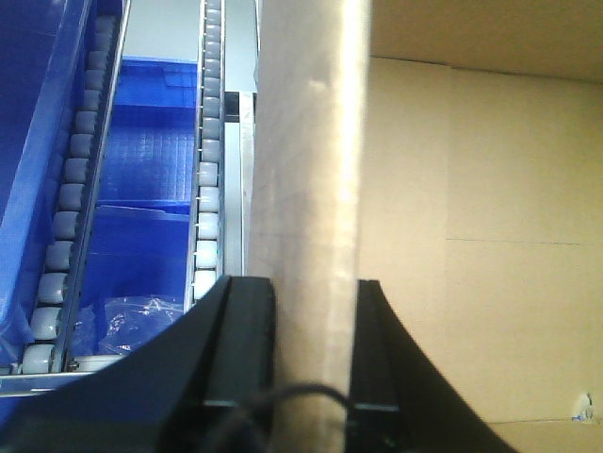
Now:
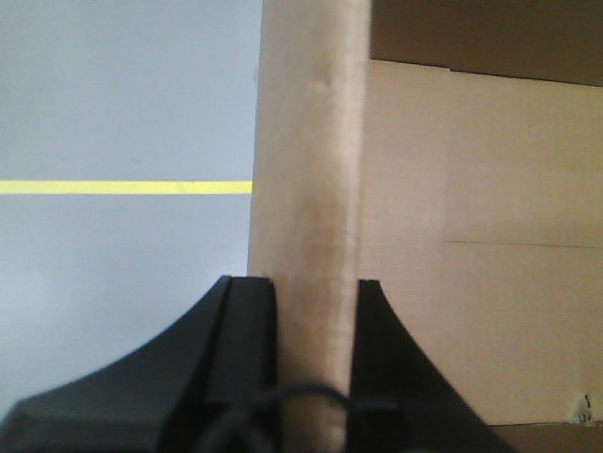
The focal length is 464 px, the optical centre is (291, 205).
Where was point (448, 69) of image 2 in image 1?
[449, 67]
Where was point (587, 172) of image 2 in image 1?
[588, 173]
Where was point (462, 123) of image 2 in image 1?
[464, 122]
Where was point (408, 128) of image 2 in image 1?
[411, 127]
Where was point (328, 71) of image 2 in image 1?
moved
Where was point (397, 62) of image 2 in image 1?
[401, 62]
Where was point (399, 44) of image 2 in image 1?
[404, 44]
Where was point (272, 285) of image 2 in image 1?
on the gripper
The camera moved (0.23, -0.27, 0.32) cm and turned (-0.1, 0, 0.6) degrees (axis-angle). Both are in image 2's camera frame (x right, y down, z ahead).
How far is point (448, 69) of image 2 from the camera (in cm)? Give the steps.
In image 1: (449, 67)
Lens distortion: small
Corrected for the turn = (449, 67) rotated by (0.1, 0, -0.6) degrees = (448, 64)
Shift in y = 64 - 69 = -5 px, too small to triangulate
Estimated depth: about 35.4 cm
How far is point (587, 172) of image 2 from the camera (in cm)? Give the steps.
In image 1: (588, 173)
Lens distortion: small
Corrected for the turn = (588, 173) rotated by (0.1, 0, -0.6) degrees = (588, 169)
Shift in y = 169 - 172 = -3 px, too small to triangulate
Estimated depth: about 38.1 cm
